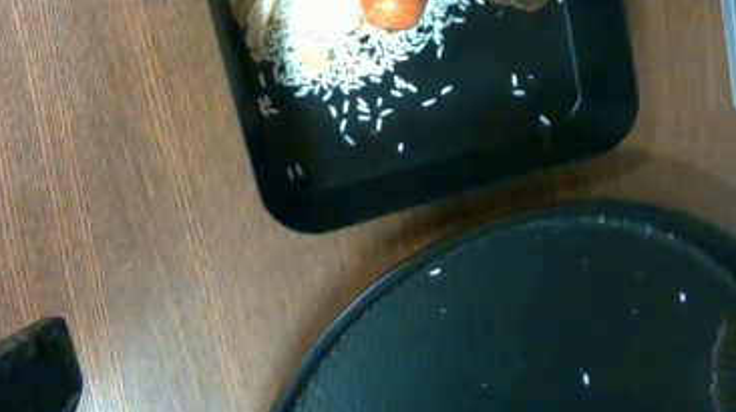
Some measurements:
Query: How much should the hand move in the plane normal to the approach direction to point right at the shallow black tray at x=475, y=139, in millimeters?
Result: The gripper should go 39mm right and 87mm down.
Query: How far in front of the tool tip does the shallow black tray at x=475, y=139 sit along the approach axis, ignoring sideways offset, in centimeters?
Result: Around 23.3cm forward.
